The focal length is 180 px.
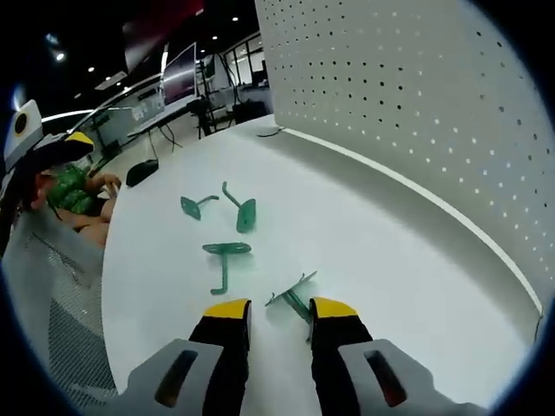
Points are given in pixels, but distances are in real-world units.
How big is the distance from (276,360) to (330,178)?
0.21 m

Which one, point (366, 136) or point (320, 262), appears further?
point (366, 136)

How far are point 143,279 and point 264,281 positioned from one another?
0.454 feet

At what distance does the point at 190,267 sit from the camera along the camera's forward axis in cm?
16.0

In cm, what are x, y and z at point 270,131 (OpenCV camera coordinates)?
(-2.2, -19.8, 40.8)

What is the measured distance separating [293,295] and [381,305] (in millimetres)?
70

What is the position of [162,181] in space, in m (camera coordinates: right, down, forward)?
(-0.236, -0.065, 0.309)

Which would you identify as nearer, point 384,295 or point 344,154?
point 384,295

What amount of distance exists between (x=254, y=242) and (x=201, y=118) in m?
0.77

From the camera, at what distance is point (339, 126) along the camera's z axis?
0.26 metres

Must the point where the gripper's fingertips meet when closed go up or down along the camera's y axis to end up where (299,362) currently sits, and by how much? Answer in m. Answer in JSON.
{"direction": "down", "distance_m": 0.044}

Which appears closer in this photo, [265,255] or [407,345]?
[407,345]

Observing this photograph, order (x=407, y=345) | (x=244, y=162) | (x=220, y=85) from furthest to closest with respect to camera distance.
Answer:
(x=220, y=85), (x=244, y=162), (x=407, y=345)

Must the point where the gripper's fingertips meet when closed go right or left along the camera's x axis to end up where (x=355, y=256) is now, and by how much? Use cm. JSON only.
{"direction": "right", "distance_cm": 5.4}

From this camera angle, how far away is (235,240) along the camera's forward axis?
0.18 metres

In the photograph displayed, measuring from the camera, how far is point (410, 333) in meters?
0.09

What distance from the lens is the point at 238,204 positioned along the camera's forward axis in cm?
19.8

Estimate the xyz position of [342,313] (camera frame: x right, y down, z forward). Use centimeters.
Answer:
(3.2, 5.0, 7.9)

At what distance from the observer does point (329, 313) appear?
0.08 m

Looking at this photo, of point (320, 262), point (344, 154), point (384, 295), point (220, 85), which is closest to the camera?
point (384, 295)

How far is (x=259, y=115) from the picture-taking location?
2251mm

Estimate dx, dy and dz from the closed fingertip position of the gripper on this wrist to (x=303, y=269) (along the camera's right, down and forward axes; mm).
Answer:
(8, -9, 20)

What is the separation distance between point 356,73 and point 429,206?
0.20 m

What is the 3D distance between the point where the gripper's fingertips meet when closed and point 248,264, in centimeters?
5.0

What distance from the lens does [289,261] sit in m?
0.15

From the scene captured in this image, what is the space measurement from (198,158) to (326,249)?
1.104 feet

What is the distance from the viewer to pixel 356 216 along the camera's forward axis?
18.2 cm
